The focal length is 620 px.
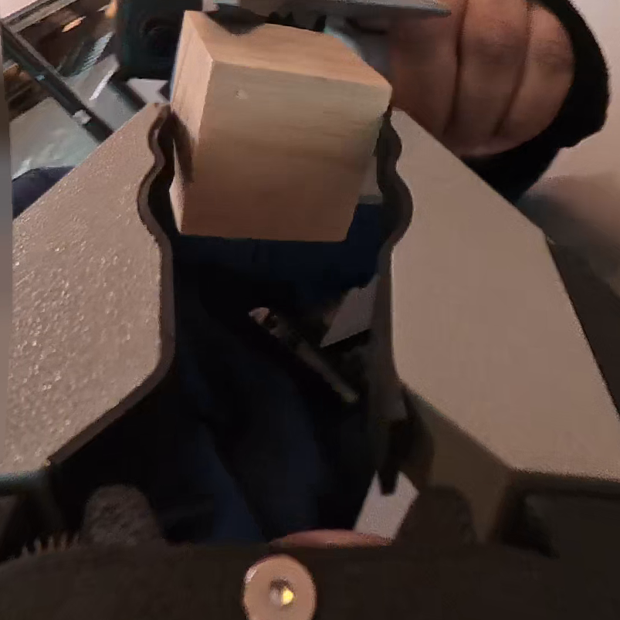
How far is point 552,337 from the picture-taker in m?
0.082

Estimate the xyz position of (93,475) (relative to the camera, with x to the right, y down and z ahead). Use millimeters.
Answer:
(-23, 16, 70)

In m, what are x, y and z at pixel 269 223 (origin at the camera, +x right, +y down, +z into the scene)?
(-0.009, -0.021, 0.135)

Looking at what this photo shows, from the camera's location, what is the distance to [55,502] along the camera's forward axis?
0.223 feet

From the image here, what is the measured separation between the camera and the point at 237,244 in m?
0.450

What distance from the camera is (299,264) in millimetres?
451

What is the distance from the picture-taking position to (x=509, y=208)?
0.331 ft

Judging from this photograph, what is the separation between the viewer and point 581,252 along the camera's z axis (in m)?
0.300

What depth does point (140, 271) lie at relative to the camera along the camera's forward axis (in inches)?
3.43

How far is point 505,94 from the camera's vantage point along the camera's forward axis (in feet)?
0.652

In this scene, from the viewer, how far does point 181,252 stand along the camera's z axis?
448mm
